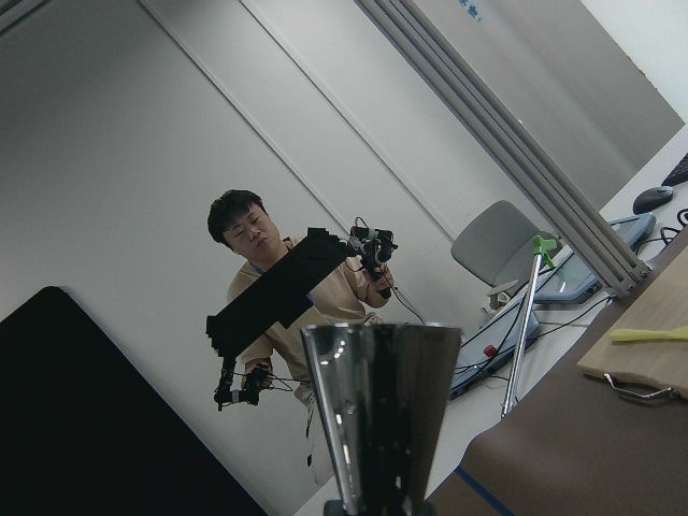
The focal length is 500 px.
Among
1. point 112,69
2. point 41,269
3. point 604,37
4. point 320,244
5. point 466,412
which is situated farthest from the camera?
point 112,69

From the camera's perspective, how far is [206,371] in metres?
2.50

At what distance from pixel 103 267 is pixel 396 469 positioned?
2.65m

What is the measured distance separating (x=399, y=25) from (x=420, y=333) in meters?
0.74

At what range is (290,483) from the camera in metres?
2.49

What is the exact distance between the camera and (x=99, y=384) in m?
2.33

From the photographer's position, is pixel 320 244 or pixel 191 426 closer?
pixel 320 244

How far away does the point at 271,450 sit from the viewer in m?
2.49

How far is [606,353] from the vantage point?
0.66m

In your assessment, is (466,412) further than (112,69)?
No

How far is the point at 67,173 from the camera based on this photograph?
8.257 feet

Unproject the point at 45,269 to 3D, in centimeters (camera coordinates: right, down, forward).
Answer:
(-146.3, 4.1, 244.3)

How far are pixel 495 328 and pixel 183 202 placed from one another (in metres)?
1.84

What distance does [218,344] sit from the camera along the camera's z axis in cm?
130.5

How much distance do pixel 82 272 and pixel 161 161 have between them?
26.85 inches

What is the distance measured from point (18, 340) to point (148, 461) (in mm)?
824

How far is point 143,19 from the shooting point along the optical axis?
8.771 feet

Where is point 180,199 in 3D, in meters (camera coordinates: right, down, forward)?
(-0.852, -0.318, 2.589)

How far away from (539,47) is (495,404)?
7.156 feet

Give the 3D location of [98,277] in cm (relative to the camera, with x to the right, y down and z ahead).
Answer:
(-122.0, 8.4, 247.6)

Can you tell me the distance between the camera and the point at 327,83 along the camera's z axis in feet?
9.13

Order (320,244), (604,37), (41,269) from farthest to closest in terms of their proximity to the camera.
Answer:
(41,269) → (604,37) → (320,244)

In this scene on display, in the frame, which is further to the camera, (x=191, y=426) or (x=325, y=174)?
(x=325, y=174)
